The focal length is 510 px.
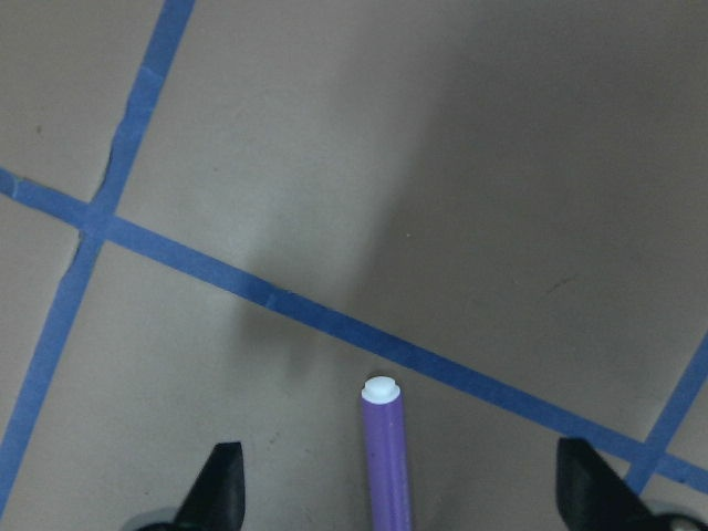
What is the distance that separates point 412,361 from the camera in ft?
0.661

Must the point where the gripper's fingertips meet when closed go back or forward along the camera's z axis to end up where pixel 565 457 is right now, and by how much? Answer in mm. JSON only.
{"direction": "back", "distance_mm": 22}

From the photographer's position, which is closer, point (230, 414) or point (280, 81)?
point (280, 81)

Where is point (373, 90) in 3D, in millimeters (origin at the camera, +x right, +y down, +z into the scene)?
(5, -62, 183)

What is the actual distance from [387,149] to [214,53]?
0.070m

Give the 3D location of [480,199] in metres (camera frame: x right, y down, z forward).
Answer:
(0.045, -0.024, 0.190)

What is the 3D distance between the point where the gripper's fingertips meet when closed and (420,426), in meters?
0.049

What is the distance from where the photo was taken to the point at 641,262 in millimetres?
196

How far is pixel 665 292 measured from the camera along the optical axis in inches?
7.79

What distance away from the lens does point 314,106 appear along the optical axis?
0.602ft

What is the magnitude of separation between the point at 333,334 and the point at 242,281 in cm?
4.0

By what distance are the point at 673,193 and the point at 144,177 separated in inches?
7.72

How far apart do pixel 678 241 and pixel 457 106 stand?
9.9 cm

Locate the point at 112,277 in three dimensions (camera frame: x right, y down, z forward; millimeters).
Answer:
(-93, 5, 194)

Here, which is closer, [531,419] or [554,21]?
[554,21]

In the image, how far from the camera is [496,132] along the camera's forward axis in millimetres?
186

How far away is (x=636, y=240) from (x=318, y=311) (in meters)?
0.124

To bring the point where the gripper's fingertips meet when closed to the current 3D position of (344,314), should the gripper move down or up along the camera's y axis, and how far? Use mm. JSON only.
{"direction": "up", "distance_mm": 39}

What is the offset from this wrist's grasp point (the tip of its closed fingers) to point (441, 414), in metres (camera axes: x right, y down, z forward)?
(0.022, 0.002, 0.046)

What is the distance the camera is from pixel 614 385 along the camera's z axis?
205mm

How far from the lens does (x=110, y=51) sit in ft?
0.587

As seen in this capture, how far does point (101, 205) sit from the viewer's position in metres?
0.189

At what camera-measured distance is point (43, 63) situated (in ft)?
0.588

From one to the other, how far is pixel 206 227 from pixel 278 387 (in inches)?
2.70
